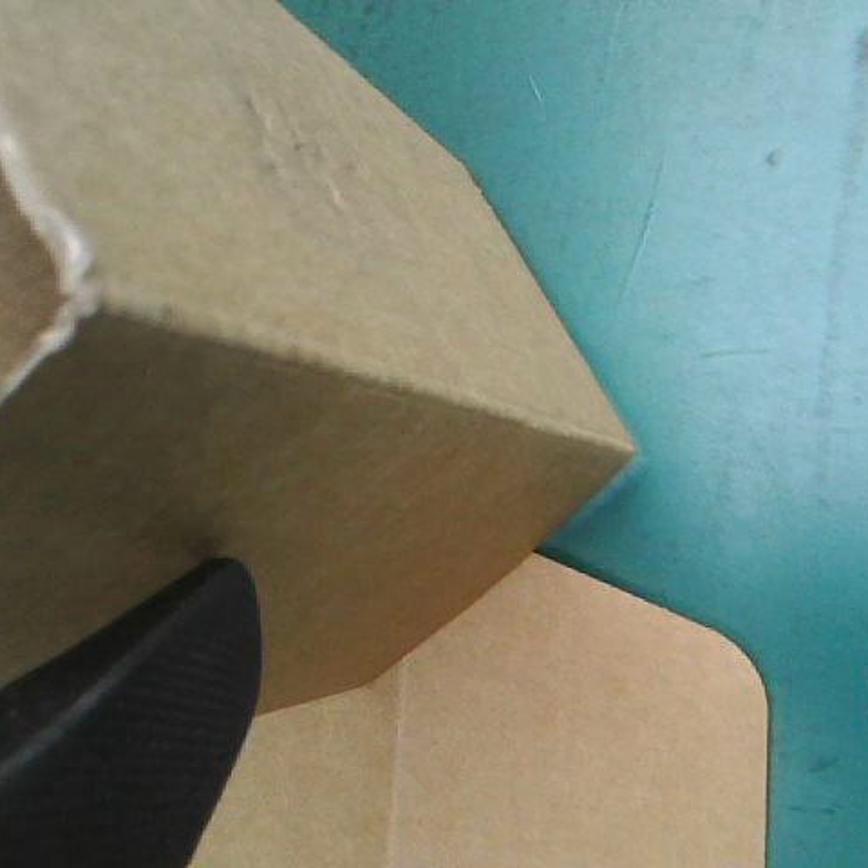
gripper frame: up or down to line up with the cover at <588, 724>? down
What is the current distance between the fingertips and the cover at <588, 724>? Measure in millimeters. 129
